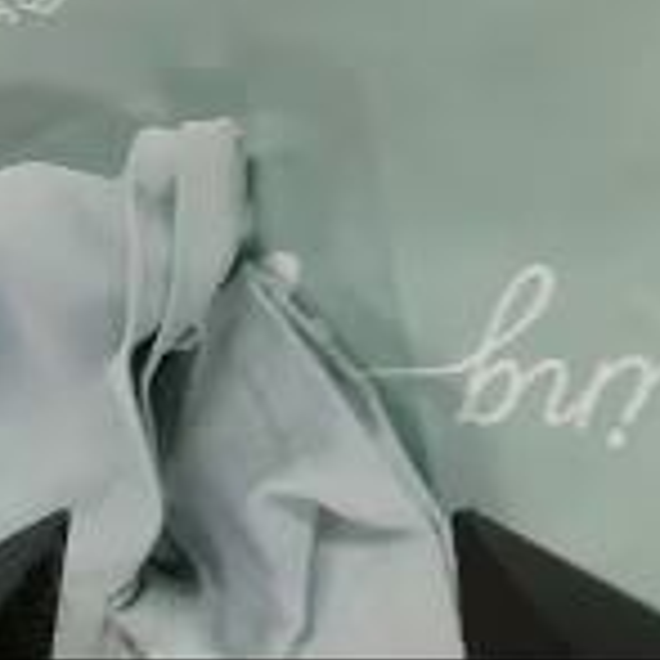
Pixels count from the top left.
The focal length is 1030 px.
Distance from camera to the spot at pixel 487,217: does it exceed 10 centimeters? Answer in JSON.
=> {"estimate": true}
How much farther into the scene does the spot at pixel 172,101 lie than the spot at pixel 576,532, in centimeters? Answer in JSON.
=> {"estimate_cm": 3.9}
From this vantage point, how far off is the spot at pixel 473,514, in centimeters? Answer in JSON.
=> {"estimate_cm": 19.6}
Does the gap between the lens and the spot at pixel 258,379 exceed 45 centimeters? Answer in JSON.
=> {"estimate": false}
